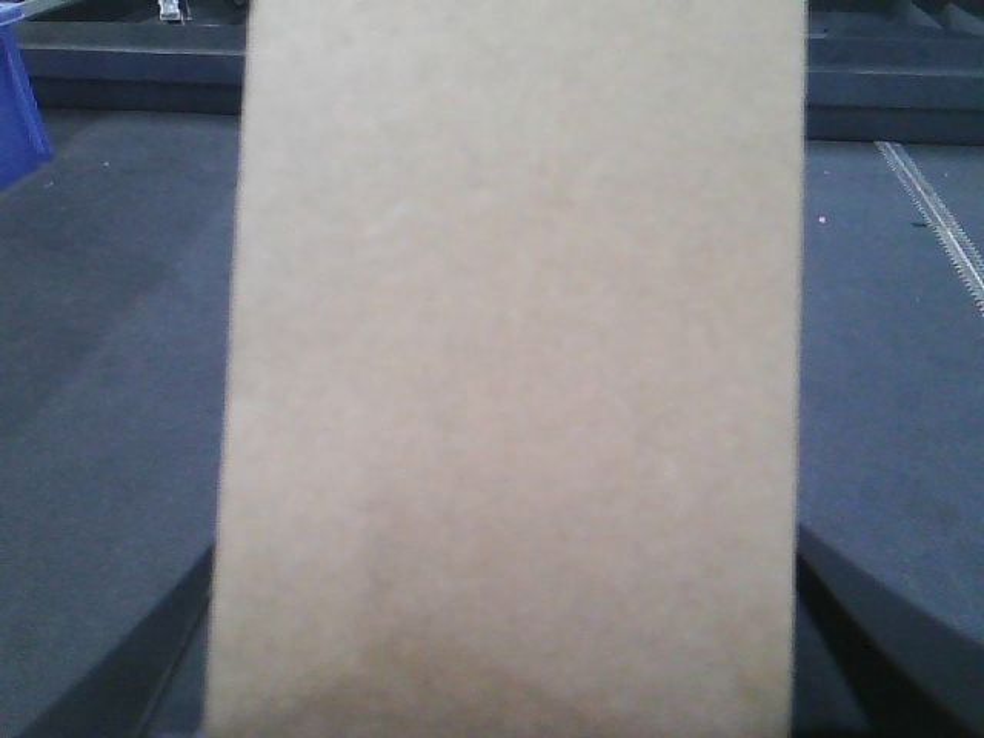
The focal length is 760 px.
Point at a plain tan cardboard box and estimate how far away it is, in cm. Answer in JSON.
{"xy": [515, 308], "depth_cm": 7.8}
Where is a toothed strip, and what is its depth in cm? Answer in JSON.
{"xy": [941, 216], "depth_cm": 79.6}
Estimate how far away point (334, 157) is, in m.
0.079
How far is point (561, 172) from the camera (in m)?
0.078
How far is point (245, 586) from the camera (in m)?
0.079
